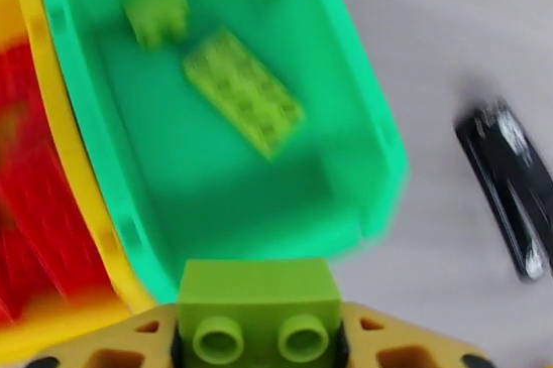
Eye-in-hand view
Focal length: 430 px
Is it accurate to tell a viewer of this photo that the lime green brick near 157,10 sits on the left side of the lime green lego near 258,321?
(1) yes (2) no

(1) yes

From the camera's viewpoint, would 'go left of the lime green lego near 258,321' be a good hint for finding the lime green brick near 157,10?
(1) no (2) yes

(2) yes

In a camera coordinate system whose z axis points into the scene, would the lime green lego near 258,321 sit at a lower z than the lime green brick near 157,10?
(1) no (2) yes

(2) yes

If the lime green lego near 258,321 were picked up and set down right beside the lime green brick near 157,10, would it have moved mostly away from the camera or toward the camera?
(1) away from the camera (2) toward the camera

(1) away from the camera

